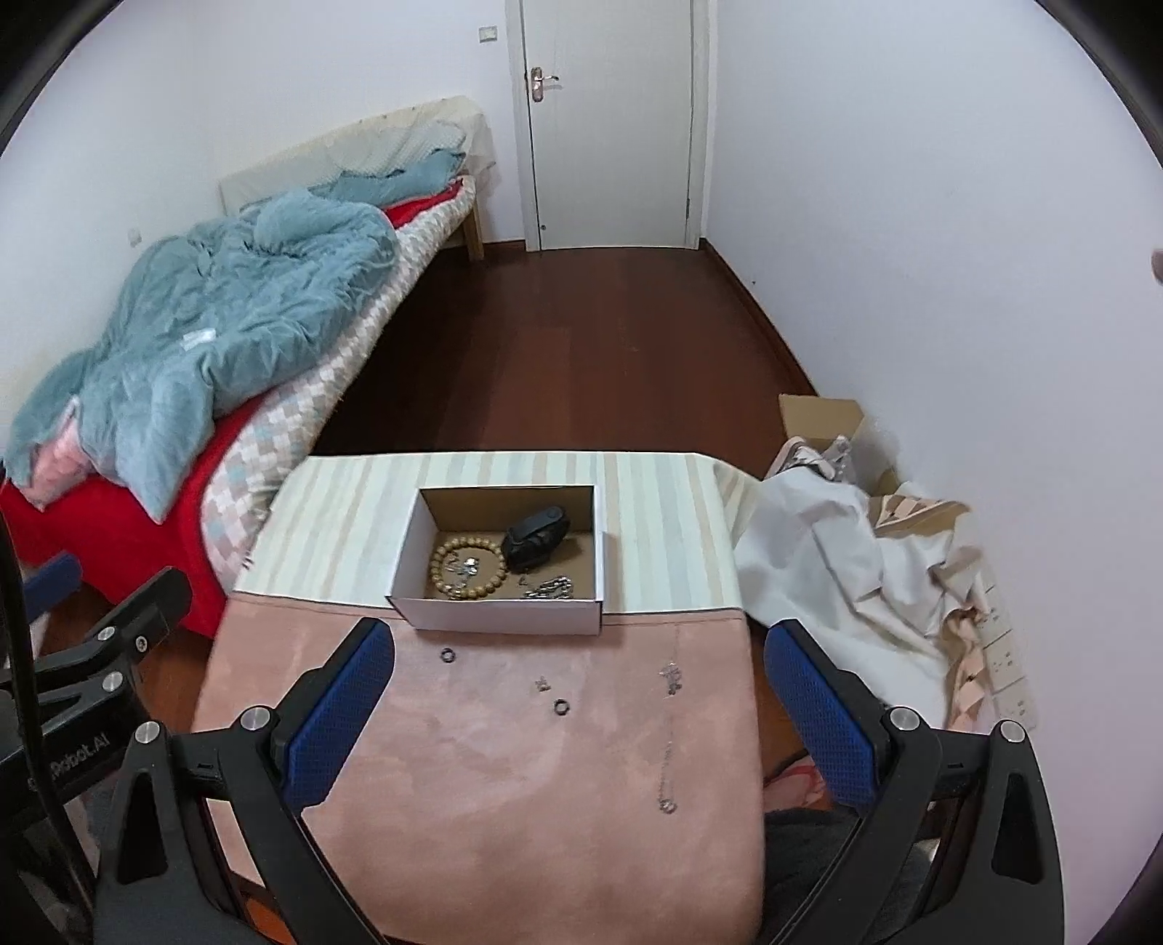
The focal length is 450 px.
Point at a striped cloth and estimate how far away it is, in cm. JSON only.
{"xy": [676, 509], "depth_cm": 48.4}
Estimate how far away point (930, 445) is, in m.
0.701
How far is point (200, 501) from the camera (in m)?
0.464
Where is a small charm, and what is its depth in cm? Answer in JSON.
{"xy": [672, 674], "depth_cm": 36.8}
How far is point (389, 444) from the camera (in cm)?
121.8
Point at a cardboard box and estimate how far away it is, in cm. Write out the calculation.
Position in the image: (474, 509)
Endpoints: (496, 487), (496, 633)
Size in the image = 633 − 487 = 146 px
Physical size ≈ 13.7 cm
Distance from the camera = focal length × physical size / size in the image = 450 × 13.7 / 146 = 42.2 cm
